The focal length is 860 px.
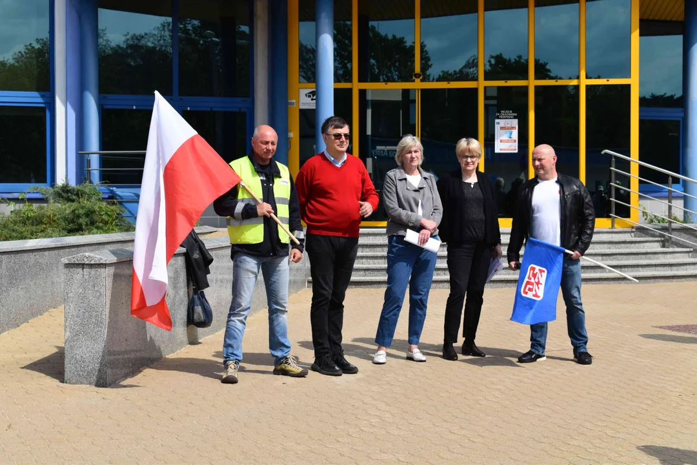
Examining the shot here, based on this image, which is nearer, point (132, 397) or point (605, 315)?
point (132, 397)

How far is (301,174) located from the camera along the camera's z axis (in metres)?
6.59

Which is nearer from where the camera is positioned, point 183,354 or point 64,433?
point 64,433

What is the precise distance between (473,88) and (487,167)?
1.38 metres

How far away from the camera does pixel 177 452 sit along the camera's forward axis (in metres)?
4.56

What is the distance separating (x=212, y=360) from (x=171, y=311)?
0.56m

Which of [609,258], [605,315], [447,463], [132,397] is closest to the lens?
[447,463]

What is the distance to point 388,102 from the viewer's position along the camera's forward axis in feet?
48.4

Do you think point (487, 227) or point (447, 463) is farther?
point (487, 227)

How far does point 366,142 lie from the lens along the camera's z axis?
14727mm

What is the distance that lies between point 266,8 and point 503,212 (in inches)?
219

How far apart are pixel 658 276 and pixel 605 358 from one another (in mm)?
5446

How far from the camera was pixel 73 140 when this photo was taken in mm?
14688

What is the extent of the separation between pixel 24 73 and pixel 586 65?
965 cm

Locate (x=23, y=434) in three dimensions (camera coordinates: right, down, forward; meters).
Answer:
(-1.85, 1.15, 4.87)

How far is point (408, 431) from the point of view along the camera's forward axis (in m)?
5.01

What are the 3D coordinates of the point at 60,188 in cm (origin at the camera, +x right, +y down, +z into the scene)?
(-418, -64, 1248)

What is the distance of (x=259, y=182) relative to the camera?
20.9 feet

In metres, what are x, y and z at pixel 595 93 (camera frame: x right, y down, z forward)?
(4.19, -2.36, 14.53)

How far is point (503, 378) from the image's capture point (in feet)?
21.1

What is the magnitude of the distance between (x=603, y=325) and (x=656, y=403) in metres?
3.16

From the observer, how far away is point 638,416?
5.37m

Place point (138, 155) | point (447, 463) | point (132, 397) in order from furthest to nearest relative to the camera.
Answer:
1. point (138, 155)
2. point (132, 397)
3. point (447, 463)
